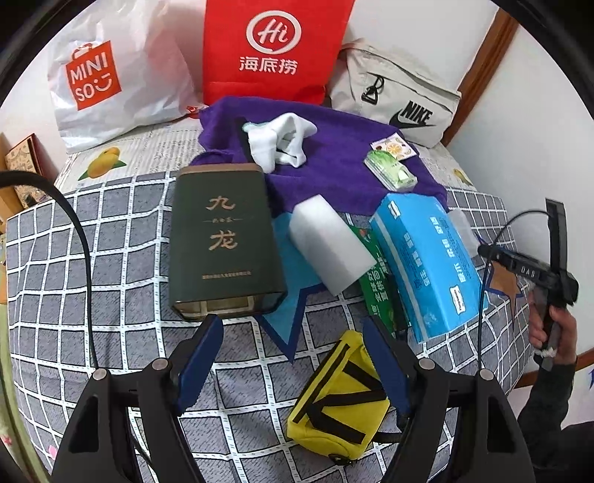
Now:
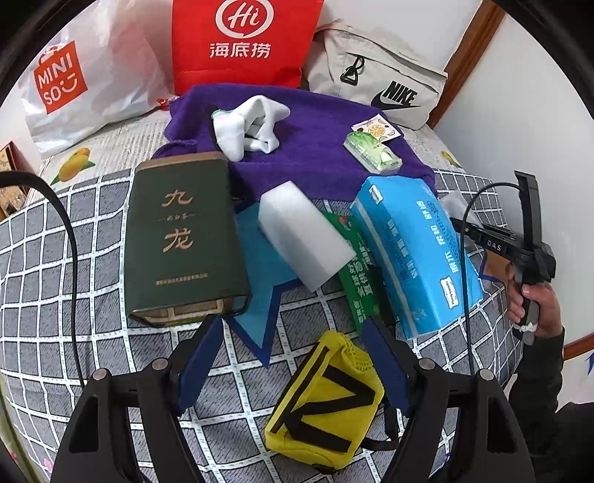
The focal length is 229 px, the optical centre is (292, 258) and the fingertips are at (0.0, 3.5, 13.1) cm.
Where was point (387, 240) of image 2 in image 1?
[402, 252]
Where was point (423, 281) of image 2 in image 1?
[434, 289]
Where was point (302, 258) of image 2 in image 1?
[327, 264]
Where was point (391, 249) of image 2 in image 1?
[406, 260]
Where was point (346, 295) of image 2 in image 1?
[365, 300]
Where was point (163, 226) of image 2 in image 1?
[208, 227]
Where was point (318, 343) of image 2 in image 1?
[339, 341]
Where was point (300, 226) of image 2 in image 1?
[327, 235]
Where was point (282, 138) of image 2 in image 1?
[308, 153]
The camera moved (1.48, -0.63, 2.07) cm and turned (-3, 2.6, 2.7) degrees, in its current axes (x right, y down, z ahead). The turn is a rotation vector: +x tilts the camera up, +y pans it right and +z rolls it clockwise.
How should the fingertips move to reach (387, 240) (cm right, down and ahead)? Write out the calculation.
In image 1: (402, 252)
Lens distortion: small
With the camera's turn undone = (402, 252) rotated by (3, -2.6, -2.7) degrees = (389, 235)
Parallax in y = 235 - 240 = -5 px, too small to triangulate
Estimated depth ≈ 19.8 cm
Right of the camera ≈ 8.7 cm
Down from the camera ≈ -1.6 cm
Offset = (right, down, depth) - fingertips = (8.7, -1.6, 19.8) - (0.0, 3.5, 13.1) = (8.7, -5.1, 6.7) cm
Between the fingers? no
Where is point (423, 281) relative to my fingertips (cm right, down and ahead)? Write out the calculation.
In image 1: (434, 289)
Lens distortion: too large to triangulate
Estimated depth ≈ 16.3 cm
Right of the camera ≈ 10.6 cm
Down from the camera ≈ 1.9 cm
Offset = (right, down, depth) - fingertips = (10.6, 1.9, 16.3) - (0.0, 3.5, 13.1) = (10.6, -1.6, 3.2) cm
Between the fingers? no
